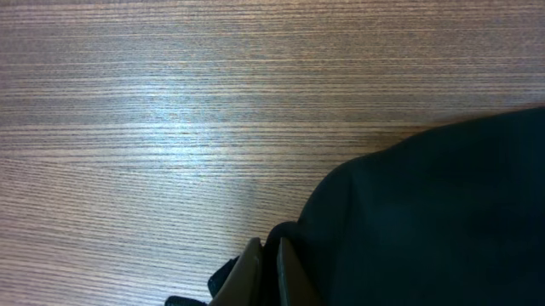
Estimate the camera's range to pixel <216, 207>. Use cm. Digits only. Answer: 15.7
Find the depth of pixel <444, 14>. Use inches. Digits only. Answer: 5.7
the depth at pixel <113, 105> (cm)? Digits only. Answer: 16.2
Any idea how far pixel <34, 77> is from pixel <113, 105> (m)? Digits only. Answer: 0.054
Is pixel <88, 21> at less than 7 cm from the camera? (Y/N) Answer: N.
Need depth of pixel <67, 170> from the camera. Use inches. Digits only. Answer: 6.5
